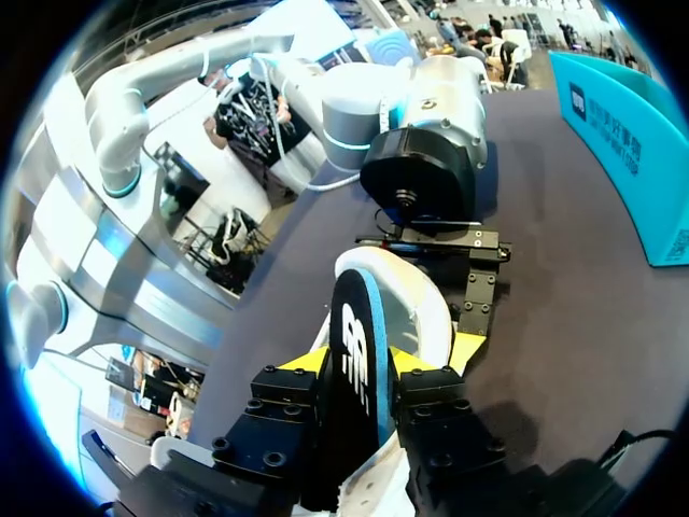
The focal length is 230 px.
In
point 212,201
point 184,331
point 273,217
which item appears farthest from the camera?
point 273,217

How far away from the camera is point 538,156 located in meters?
0.227

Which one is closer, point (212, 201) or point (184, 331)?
point (184, 331)

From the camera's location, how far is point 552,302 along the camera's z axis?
0.140 m

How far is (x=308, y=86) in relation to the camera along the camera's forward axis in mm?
292

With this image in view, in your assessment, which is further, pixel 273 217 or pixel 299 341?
pixel 273 217

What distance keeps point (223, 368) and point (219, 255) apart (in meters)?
1.921

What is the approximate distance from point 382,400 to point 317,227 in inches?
14.13

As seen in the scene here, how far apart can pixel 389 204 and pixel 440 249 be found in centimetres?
5.0

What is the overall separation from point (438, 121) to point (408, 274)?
0.150 metres

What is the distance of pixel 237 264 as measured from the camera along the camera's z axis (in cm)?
206.9

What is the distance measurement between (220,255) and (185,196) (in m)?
0.967

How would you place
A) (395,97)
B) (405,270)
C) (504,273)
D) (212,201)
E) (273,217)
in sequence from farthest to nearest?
(273,217), (212,201), (395,97), (504,273), (405,270)

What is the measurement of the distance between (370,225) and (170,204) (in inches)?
105.30

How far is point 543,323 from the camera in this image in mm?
137

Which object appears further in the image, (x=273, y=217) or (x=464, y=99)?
(x=273, y=217)

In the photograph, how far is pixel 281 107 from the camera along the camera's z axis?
1039 millimetres

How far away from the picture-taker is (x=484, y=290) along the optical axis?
0.447ft

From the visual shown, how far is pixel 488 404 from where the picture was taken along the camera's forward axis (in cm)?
12.9

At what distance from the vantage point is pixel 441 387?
0.073 meters

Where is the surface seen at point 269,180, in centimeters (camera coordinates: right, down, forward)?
(-123.0, -115.3, 277.8)

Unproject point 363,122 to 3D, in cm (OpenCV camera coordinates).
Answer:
(0.4, -17.1, 23.4)

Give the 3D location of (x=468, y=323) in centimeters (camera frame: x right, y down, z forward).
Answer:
(7.0, 3.8, 13.0)
